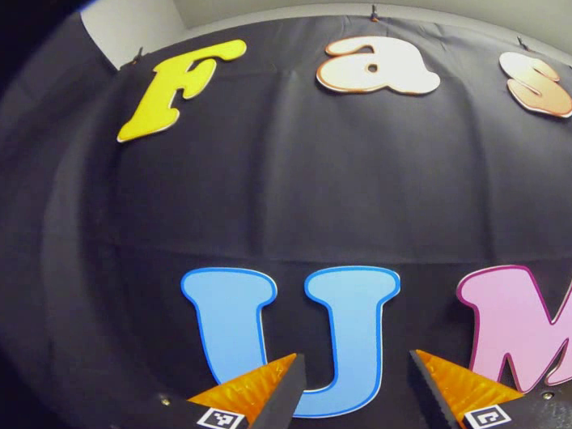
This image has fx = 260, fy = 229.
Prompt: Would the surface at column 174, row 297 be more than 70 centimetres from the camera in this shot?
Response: No

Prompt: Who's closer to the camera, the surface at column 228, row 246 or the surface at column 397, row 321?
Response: The surface at column 397, row 321

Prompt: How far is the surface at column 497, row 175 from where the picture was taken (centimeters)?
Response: 29.9 centimetres

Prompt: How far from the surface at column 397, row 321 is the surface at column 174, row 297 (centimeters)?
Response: 34.5 centimetres

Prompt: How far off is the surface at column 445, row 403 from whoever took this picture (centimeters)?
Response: 6.3 centimetres

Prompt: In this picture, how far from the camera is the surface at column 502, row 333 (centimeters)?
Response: 23.2 centimetres

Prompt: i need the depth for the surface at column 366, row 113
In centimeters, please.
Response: 39.7 centimetres

